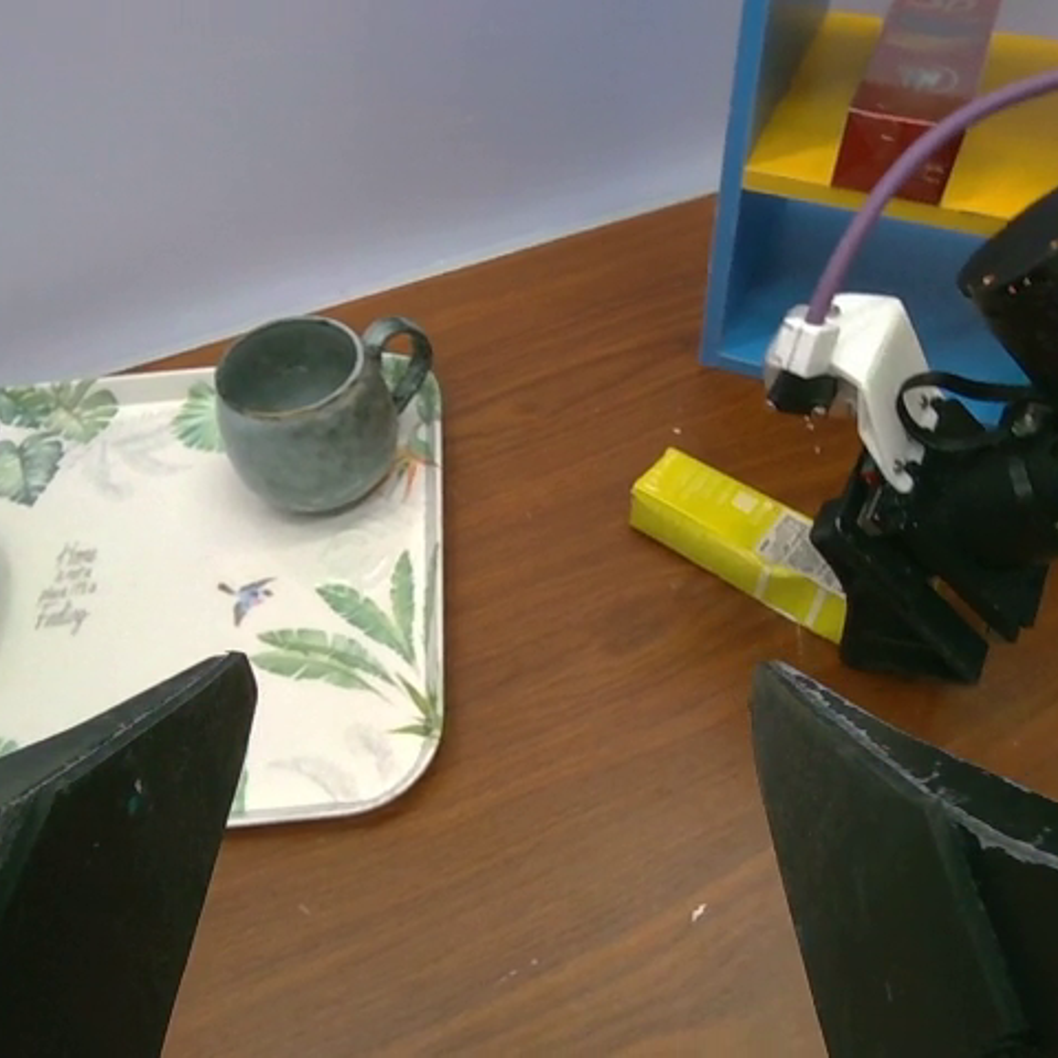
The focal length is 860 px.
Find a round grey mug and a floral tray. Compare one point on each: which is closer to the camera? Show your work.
Round grey mug: at (303, 424), depth ≈ 43.4 cm
Floral tray: at (137, 563), depth ≈ 48.8 cm
Comparison: 43.4 < 48.8
Answer: round grey mug
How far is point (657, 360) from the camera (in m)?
0.576
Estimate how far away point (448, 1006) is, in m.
0.354
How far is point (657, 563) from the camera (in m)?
0.479
